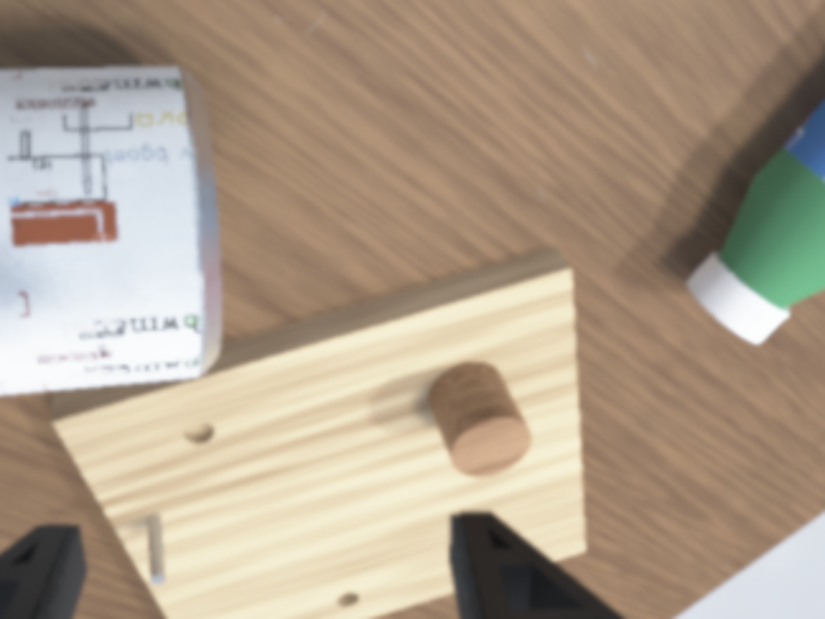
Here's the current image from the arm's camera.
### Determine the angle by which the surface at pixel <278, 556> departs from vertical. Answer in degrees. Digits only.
90

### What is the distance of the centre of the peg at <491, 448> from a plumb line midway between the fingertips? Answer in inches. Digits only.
5.1

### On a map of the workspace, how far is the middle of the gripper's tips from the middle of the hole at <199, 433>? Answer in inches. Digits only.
4.0

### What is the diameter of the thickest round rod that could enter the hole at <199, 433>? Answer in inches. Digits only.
0.4

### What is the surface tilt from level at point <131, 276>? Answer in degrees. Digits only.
17

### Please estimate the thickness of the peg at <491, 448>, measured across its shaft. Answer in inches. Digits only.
1.1

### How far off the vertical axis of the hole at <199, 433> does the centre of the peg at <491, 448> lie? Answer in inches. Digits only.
3.6

